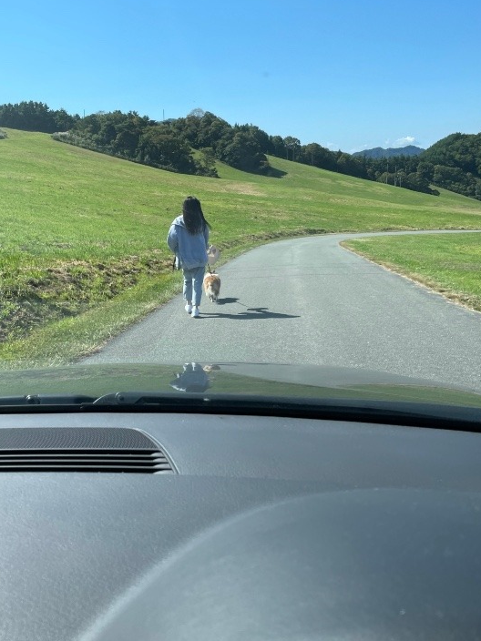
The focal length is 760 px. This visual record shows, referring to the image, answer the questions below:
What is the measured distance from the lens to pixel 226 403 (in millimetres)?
3482

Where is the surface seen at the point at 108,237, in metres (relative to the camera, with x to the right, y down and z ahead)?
(-5.06, -3.20, 28.89)

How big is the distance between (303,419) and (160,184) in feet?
242

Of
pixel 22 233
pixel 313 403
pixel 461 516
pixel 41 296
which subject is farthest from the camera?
pixel 22 233

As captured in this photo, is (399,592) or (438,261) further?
(438,261)

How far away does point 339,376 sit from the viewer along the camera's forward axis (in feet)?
14.7

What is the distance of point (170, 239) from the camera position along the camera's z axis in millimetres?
12190

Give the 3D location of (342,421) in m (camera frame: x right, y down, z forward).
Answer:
(0.45, 0.45, 3.41)

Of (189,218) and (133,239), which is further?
(133,239)

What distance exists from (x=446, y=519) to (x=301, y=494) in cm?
46

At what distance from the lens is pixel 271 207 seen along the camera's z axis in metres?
70.7

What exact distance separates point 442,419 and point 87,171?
2999 inches

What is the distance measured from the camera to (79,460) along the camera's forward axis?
2808 mm

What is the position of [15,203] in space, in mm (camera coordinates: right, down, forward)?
(-12115, -6287, 40202)

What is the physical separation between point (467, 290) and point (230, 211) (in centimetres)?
4375

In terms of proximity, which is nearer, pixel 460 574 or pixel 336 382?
pixel 460 574

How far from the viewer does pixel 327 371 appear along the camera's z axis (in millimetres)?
4767

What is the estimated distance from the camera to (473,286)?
718 inches

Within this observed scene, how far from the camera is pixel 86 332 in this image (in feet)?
35.4

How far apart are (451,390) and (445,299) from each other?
11.9m

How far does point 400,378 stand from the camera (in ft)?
15.5

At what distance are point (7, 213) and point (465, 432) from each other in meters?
32.6

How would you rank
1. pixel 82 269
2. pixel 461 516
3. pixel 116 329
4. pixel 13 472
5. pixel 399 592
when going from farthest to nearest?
1. pixel 82 269
2. pixel 116 329
3. pixel 13 472
4. pixel 461 516
5. pixel 399 592
